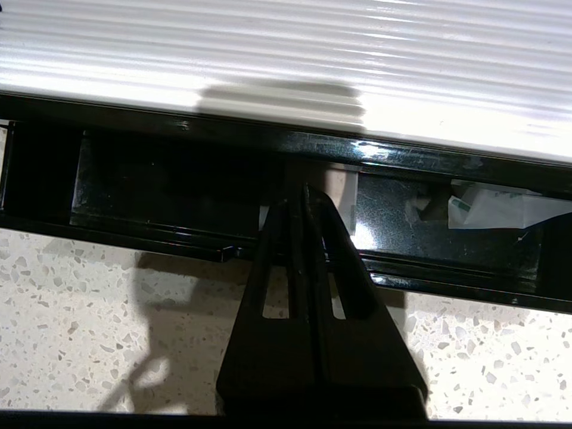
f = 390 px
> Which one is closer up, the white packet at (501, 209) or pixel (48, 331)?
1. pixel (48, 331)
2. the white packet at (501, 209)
2. the white packet at (501, 209)
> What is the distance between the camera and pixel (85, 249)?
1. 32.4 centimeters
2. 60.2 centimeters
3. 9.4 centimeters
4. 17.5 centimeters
4. 17.5 centimeters
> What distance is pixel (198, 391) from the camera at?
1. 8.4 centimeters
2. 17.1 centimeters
2. 17.1 centimeters
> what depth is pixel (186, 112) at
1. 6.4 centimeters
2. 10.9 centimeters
2. 10.9 centimeters
